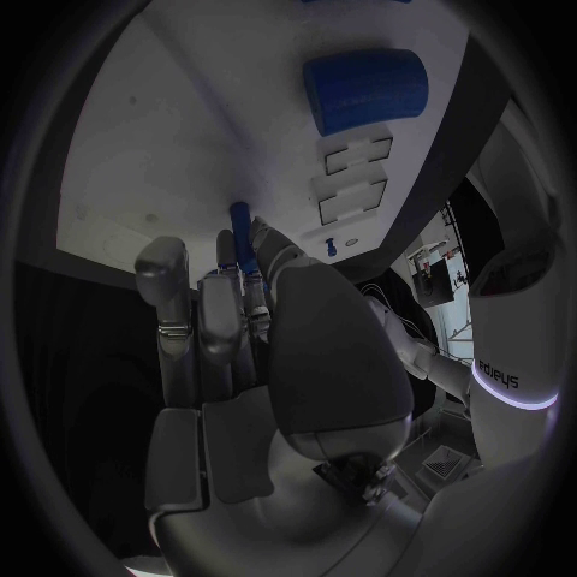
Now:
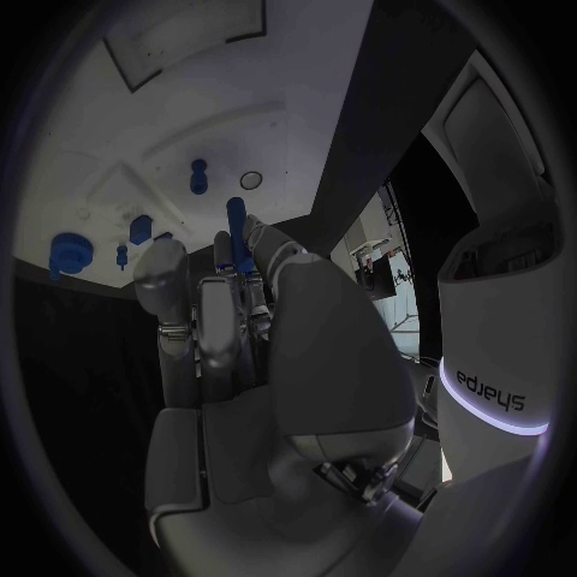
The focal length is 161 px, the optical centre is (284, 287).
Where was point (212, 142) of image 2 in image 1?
[339, 230]
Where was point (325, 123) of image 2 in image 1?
[394, 209]
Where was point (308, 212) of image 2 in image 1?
[378, 246]
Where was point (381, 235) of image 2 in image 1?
[438, 237]
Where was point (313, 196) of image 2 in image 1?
[382, 239]
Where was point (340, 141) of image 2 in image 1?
[401, 213]
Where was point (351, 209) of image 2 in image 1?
[408, 239]
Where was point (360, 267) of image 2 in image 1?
[417, 271]
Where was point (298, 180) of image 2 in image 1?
[375, 234]
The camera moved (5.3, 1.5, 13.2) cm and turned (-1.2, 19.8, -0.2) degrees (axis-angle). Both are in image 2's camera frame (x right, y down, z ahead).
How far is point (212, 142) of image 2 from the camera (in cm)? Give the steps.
Same point in image 1: (339, 230)
Lens distortion: too large to triangulate
Depth ~ 9.1 cm
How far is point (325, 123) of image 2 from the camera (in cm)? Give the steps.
Same point in image 1: (394, 209)
Lens distortion: too large to triangulate
Depth ~ 10.8 cm
